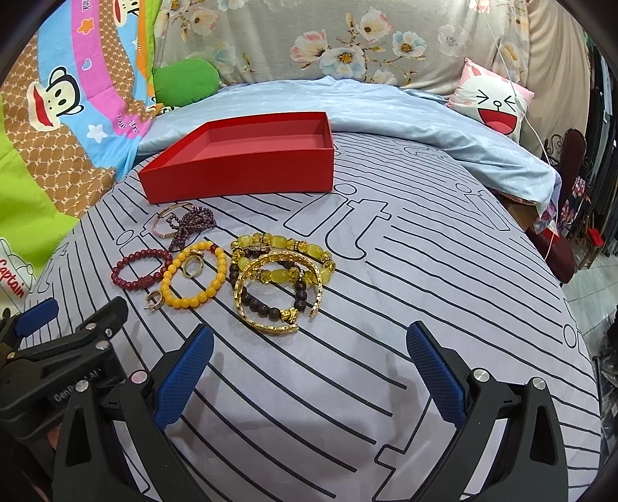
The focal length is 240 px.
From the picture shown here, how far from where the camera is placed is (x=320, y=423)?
0.343 feet

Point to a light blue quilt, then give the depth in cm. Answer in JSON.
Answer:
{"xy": [386, 112], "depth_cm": 49.5}

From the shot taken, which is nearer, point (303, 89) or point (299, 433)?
point (299, 433)

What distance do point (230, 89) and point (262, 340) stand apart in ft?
3.771

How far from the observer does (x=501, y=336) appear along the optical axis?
12.8 centimetres

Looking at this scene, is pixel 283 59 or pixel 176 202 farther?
pixel 283 59

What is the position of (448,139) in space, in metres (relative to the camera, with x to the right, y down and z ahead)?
(0.299, -0.262, 0.408)

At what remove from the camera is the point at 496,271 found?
0.170 metres

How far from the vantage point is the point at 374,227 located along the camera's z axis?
0.214 metres

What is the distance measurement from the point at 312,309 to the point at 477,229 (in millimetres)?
197

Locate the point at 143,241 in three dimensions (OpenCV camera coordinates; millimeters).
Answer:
(-178, -20, 211)

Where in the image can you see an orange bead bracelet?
[193,280]

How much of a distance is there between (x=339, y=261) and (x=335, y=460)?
140 millimetres

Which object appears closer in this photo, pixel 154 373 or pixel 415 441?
pixel 154 373

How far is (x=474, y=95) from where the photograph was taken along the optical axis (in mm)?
663

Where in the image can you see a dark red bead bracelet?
(141, 267)

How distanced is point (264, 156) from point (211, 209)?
81mm

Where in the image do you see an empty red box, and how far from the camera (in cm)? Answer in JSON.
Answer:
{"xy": [247, 162], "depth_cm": 22.7}

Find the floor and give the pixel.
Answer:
(579,278)

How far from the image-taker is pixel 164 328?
0.144 m

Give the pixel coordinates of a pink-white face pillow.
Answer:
[494,100]

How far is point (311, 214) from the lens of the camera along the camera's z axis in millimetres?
229

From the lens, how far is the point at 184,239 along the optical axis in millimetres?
206
